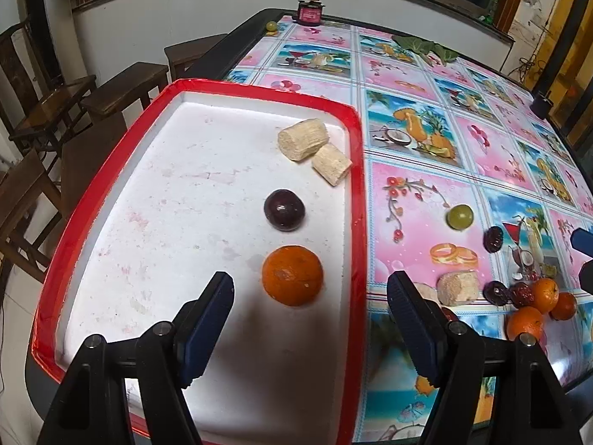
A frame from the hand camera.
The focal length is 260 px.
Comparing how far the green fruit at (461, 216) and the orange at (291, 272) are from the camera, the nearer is the orange.
